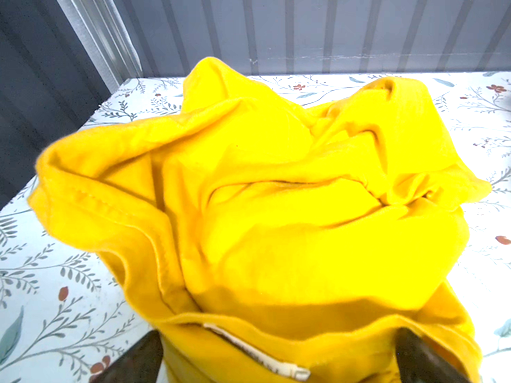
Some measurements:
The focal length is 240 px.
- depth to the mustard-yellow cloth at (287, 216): 0.128m
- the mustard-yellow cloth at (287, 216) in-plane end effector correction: 0.007m right / 0.027m up
